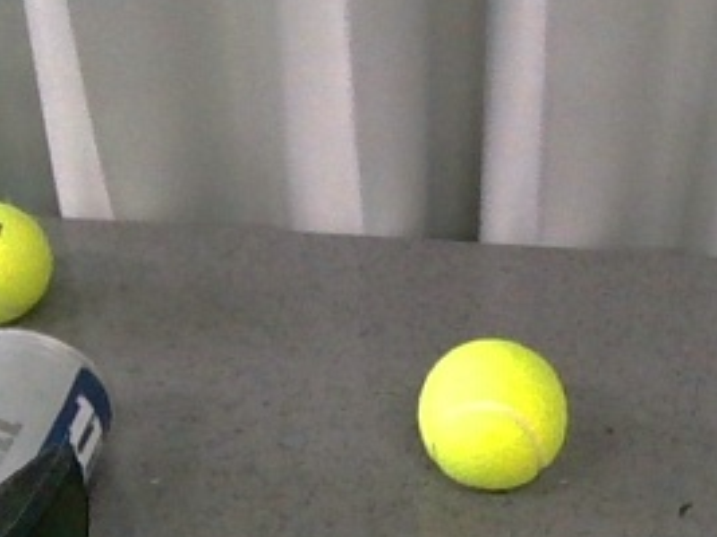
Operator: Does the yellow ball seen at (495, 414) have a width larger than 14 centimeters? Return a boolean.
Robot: False
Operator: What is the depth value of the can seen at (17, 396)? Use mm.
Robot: 444 millimeters.
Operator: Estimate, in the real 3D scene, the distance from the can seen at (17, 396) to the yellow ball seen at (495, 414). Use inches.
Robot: 7.9 inches.
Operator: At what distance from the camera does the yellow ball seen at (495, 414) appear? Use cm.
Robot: 46.2 centimeters.
